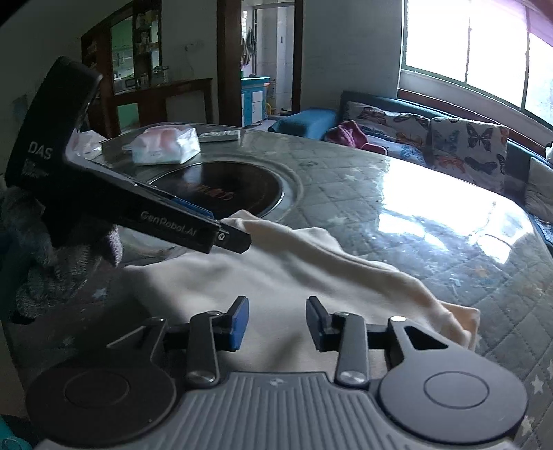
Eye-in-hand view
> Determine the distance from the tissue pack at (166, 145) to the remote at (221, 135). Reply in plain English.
Straight-line distance, the tissue pack at (166, 145) to the remote at (221, 135): 18 centimetres.
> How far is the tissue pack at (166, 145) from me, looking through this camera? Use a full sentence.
From the viewpoint of this photo, the tissue pack at (166, 145) is 43 centimetres away.
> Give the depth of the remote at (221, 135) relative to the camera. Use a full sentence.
The image puts the remote at (221, 135) at a depth of 57 centimetres.
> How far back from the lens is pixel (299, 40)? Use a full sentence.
In camera coordinates, pixel (299, 40) has a depth of 158 centimetres.
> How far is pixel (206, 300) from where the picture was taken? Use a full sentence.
The image puts pixel (206, 300) at a depth of 16 centimetres.
